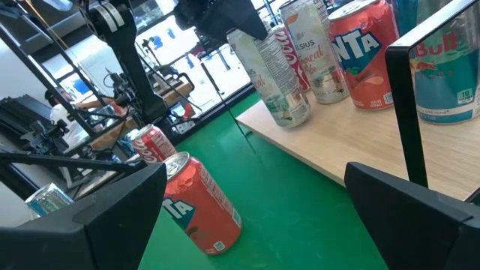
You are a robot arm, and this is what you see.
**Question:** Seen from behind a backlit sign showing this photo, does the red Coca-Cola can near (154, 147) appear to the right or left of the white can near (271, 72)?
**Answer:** right

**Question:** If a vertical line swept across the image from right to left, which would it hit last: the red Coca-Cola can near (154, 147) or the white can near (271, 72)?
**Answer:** the red Coca-Cola can

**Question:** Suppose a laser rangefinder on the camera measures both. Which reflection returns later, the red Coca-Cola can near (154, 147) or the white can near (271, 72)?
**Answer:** the red Coca-Cola can

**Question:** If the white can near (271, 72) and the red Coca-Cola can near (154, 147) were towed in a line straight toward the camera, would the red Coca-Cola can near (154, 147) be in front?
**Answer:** no

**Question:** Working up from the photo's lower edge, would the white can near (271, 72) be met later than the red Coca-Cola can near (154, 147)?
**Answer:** yes

